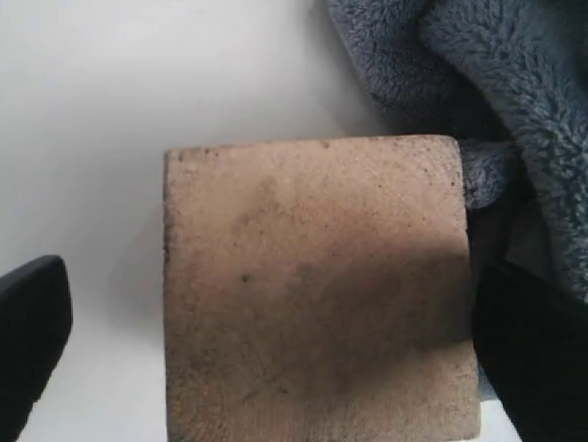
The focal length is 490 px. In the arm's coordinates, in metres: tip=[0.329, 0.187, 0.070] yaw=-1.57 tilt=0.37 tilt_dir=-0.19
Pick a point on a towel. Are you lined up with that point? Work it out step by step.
Towel: pixel (468, 51)
Spot straight below the gripper: (272, 318)
Error right in the picture: about 0.065 m
Error up in the picture: about 0.077 m
Picture right, in the arm's axes = (cos(yaw), sin(yaw)) = (cos(-1.57), sin(-1.57)) = (0.001, -1.000)
Picture up, in the arm's axes = (-sin(yaw), cos(yaw)) = (1.000, 0.001)
Move = error right * picture right + error up * picture up = 0.065 * (0.001, -1.000) + 0.077 * (1.000, 0.001) = (0.077, -0.065) m
Goal = tip + move = (0.329, 0.187) + (0.077, -0.065) = (0.406, 0.122) m
Distance to move = sqrt(0.077^2 + (-0.065)^2) = 0.101 m
Lined up (within 0.02 m)? 0.101 >= 0.02, so no
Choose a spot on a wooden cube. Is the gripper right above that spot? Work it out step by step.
Wooden cube: pixel (318, 280)
Spot straight below the gripper: (272, 318)
Error right in the picture: about 0.011 m
Error up in the picture: about 0.009 m
Picture right, in the arm's axes = (cos(yaw), sin(yaw)) = (cos(-1.57), sin(-1.57)) = (0.001, -1.000)
Picture up, in the arm's axes = (-sin(yaw), cos(yaw)) = (1.000, 0.001)
Move = error right * picture right + error up * picture up = 0.011 * (0.001, -1.000) + 0.009 * (1.000, 0.001) = (0.009, -0.011) m
Goal = tip + move = (0.329, 0.187) + (0.009, -0.011) = (0.338, 0.176) m
Distance to move = sqrt(0.009^2 + (-0.011)^2) = 0.014 m
Lined up (within 0.02 m)? 0.014 < 0.02, so yes
